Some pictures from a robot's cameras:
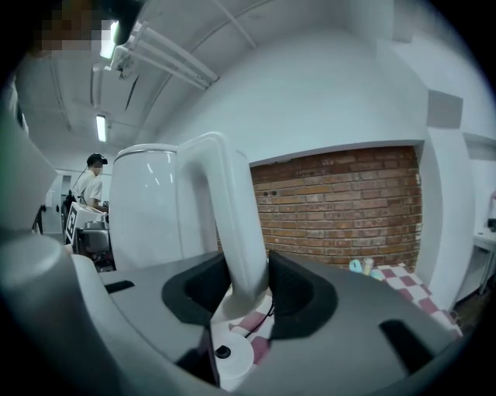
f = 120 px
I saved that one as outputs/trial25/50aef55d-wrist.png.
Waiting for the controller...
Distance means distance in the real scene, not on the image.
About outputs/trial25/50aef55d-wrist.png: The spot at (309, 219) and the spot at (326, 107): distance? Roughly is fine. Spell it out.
seven hundred twenty-seven millimetres
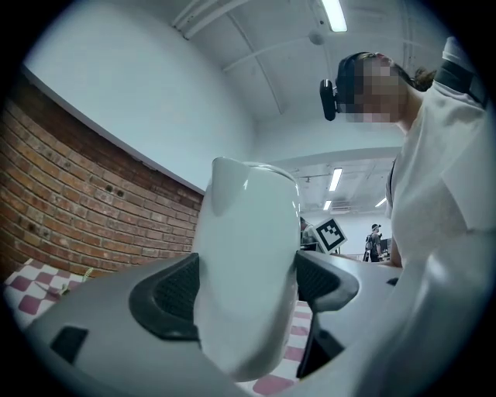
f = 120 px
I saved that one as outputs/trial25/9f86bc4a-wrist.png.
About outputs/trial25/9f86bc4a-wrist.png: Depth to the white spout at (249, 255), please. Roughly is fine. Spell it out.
sixty-nine millimetres
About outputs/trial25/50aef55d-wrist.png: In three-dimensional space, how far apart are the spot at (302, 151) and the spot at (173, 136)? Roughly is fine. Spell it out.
two thousand seventy-five millimetres
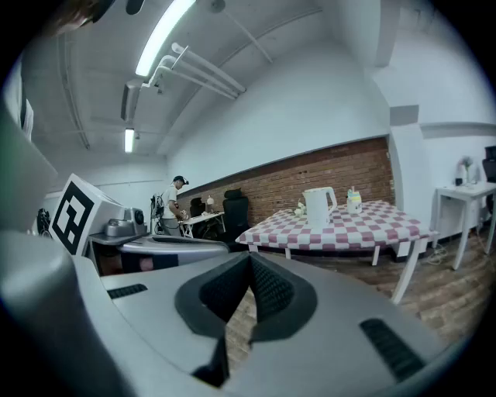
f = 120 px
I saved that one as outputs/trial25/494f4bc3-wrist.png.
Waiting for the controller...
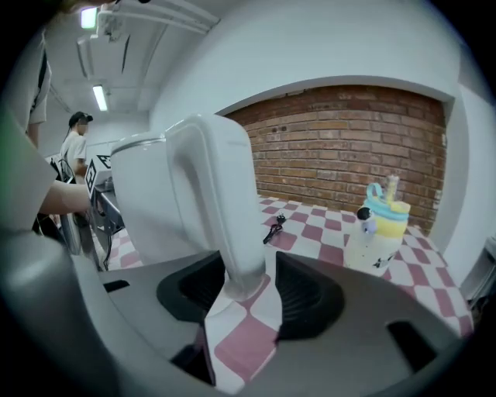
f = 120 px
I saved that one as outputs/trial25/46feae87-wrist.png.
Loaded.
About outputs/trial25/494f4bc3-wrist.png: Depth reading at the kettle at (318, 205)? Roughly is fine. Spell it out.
six hundred eighty-four millimetres
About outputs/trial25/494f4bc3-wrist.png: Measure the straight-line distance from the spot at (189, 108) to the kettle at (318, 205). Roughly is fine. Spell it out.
three thousand sixteen millimetres
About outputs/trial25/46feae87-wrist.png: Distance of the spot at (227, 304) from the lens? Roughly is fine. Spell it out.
one hundred fifty-four millimetres
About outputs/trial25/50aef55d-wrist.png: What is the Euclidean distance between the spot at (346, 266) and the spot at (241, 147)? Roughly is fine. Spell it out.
one thousand one hundred twelve millimetres
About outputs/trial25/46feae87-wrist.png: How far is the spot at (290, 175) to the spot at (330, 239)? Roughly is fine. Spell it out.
five hundred twenty-two millimetres
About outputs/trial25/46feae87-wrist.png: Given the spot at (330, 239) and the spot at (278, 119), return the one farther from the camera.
the spot at (278, 119)
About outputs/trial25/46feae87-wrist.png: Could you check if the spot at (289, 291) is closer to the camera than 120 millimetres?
yes
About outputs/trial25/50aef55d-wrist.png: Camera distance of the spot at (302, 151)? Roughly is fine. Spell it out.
six hundred twenty-six millimetres
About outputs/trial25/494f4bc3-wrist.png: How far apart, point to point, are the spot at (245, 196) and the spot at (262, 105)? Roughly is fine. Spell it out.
one thousand four hundred sixty-one millimetres
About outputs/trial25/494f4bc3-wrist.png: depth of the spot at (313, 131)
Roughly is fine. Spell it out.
one thousand one hundred thirty-six millimetres
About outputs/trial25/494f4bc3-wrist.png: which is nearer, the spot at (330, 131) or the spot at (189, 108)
the spot at (330, 131)
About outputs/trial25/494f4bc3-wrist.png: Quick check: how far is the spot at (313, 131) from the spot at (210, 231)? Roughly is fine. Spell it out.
two thousand two hundred eighty-one millimetres
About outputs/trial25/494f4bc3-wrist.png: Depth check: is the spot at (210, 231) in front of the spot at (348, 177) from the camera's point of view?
no
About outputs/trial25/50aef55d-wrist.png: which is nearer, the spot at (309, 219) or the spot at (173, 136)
the spot at (309, 219)
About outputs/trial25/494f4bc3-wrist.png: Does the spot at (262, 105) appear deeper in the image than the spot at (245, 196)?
no
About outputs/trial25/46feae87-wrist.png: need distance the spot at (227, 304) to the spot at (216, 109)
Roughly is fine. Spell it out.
one thousand one hundred seventy millimetres
